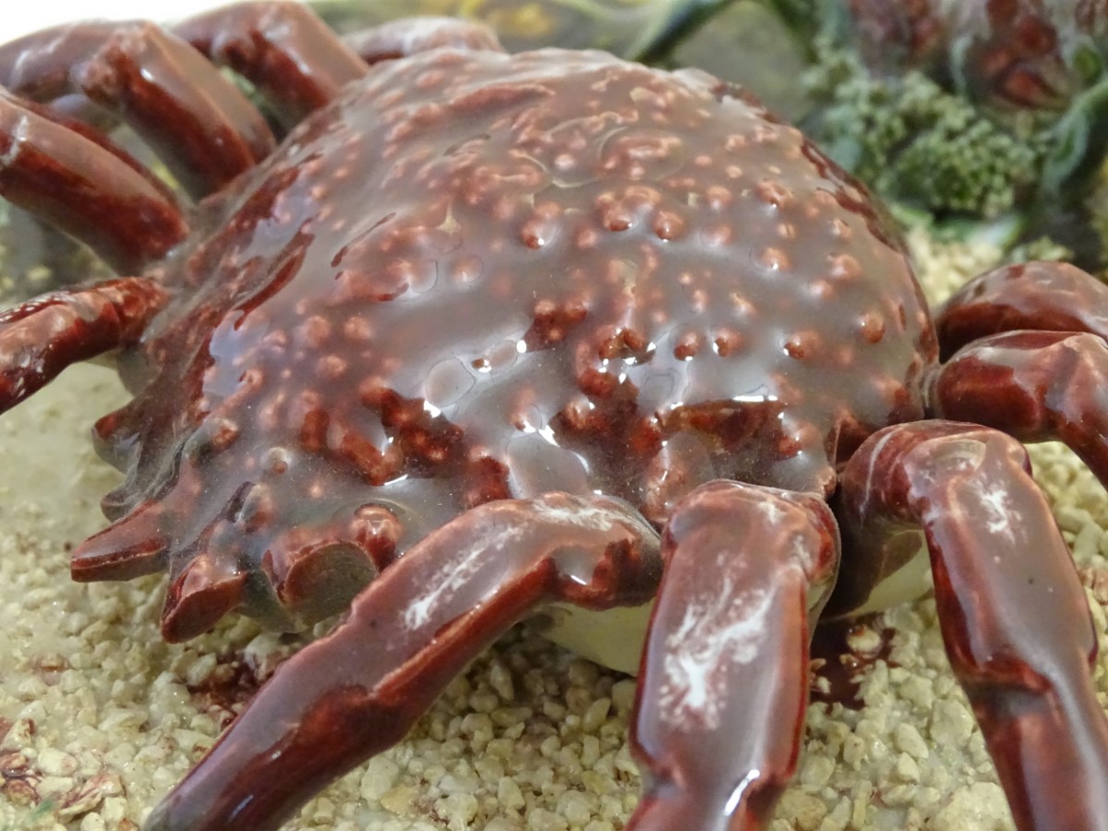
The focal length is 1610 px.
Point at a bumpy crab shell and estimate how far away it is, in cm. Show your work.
Location: (492, 329)
Opposite edges: (100, 442), (871, 216)
Apparent size = √((871 − 100)² + (442 − 216)²) = 803 px
Physical size ≈ 11.5 cm
Depth = focal length × physical size ÷ apparent size = 1610 × 11.5 ÷ 803 = 23.1 cm
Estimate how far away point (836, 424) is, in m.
0.227
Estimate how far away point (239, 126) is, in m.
0.289
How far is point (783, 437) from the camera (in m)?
0.224
